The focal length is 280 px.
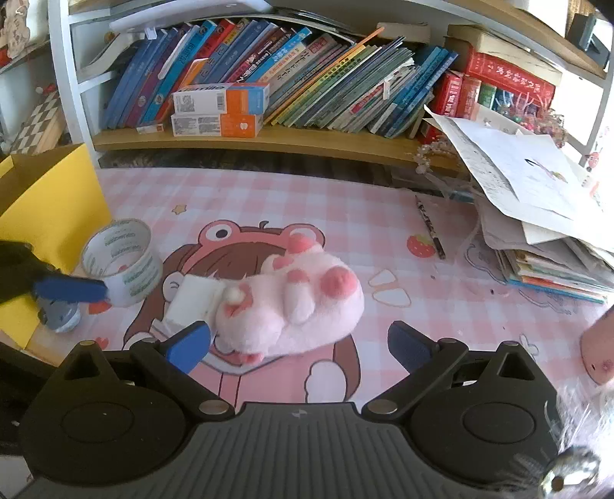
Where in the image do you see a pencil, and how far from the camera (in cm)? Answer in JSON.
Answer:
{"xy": [430, 227], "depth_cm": 33.8}

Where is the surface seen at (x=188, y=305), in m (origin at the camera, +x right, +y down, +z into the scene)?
(-0.087, 0.040, 0.218)

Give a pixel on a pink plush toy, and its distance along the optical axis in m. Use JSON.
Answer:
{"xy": [303, 303], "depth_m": 0.179}

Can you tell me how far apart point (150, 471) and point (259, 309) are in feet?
0.489

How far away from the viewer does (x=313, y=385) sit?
0.205 meters

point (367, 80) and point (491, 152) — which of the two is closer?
point (491, 152)

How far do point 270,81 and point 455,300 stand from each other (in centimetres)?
40.6

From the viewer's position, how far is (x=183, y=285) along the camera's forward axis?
0.233m

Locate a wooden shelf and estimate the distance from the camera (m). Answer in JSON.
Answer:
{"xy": [269, 142], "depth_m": 0.405}

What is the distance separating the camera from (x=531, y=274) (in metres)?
0.256

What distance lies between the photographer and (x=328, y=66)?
35.3 cm

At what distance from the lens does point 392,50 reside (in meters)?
0.335

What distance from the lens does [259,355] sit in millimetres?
193

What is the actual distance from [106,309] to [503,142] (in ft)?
1.635

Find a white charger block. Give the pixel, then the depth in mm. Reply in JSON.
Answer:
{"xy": [194, 301], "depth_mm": 221}

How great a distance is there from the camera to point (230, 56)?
368mm

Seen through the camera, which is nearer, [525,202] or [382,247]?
[525,202]

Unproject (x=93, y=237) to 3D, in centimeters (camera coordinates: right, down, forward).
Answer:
(-21.0, -1.8, 24.3)

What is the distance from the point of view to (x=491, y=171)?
0.209m

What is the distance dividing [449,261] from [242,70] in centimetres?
40.7

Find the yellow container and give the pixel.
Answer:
(50, 207)

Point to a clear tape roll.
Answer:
[123, 261]

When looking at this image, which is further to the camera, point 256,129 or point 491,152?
point 256,129
